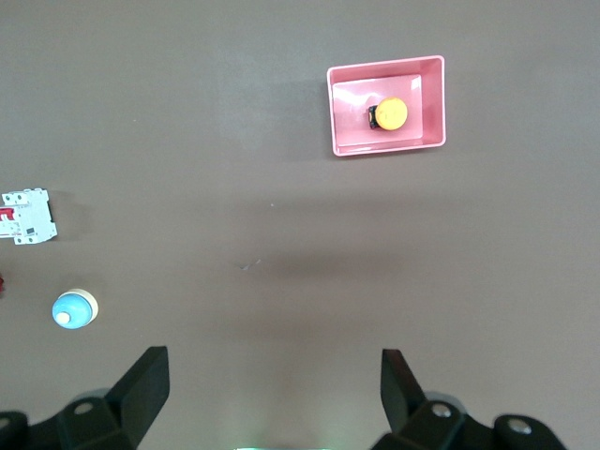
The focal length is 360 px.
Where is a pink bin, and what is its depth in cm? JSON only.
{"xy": [413, 80], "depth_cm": 51.0}
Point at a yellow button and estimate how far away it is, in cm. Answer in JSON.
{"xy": [392, 112], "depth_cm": 44.4}
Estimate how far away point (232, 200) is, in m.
0.559
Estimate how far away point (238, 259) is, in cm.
58.2
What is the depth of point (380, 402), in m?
0.636
